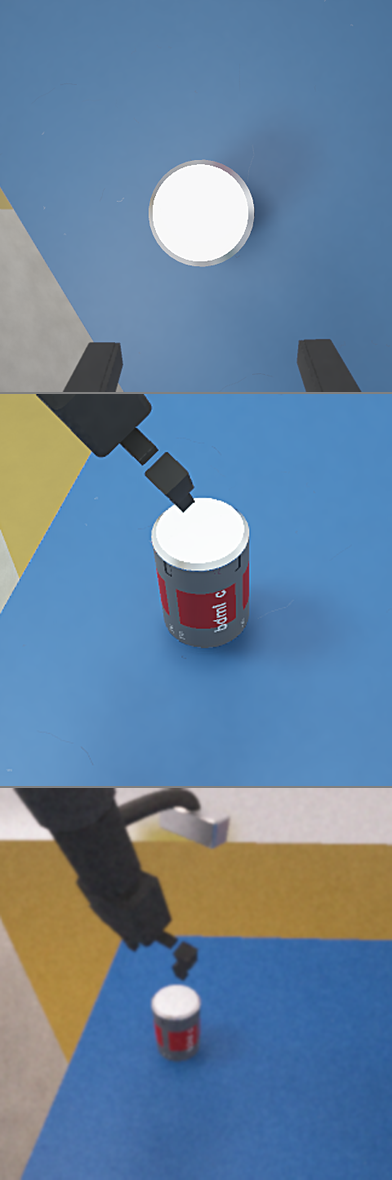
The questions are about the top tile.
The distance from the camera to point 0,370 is 25.3 in.
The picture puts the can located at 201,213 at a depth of 9.3 in.
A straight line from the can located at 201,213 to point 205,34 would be 8.5 in long.
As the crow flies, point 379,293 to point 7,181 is 15.6 in.
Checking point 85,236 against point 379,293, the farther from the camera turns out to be point 85,236.
